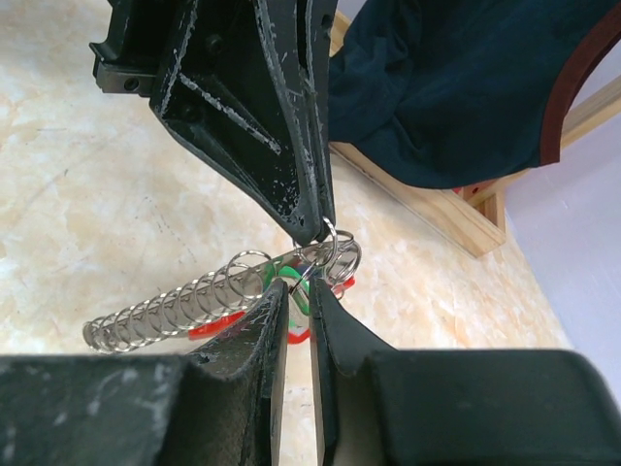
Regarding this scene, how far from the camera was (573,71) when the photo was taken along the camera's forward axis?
1.043ft

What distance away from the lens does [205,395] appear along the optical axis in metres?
0.033

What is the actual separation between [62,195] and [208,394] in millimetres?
299

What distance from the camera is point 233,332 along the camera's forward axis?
0.300ft

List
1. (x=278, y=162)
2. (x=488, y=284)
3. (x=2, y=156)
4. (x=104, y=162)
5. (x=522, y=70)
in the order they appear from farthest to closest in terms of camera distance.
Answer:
(x=488, y=284) → (x=522, y=70) → (x=104, y=162) → (x=2, y=156) → (x=278, y=162)

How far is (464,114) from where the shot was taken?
0.378m

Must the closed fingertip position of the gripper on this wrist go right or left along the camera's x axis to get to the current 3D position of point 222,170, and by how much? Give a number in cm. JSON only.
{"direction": "left", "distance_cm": 3.2}

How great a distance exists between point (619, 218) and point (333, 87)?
0.436 m

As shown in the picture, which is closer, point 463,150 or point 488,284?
point 463,150

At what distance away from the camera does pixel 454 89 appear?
1.257ft

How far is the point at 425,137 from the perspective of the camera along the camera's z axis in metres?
0.428

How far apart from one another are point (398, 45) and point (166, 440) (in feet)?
1.680

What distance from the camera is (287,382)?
11.53 inches

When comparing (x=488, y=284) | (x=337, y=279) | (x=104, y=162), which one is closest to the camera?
(x=337, y=279)

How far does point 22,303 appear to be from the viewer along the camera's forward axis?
0.229m

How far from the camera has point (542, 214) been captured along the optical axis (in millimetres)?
600

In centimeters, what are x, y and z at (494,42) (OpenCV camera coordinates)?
(17.5, -18.5, 35.8)

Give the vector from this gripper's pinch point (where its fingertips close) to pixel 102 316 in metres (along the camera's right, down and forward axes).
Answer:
(-0.132, 0.033, 0.097)

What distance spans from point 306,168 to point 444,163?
314 millimetres

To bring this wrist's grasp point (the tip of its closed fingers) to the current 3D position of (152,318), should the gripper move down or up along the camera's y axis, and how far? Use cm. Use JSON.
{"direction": "down", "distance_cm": 2.2}

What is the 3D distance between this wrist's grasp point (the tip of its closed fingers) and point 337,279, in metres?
0.025

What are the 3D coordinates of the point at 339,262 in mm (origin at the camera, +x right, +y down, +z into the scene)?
(12, 11, 164)

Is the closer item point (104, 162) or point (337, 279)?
point (337, 279)

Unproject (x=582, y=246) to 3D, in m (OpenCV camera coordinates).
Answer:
(0.399, 0.015, 0.551)

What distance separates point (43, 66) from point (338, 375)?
381 millimetres

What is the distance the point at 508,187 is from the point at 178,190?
55.9cm

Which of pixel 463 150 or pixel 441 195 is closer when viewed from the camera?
pixel 463 150
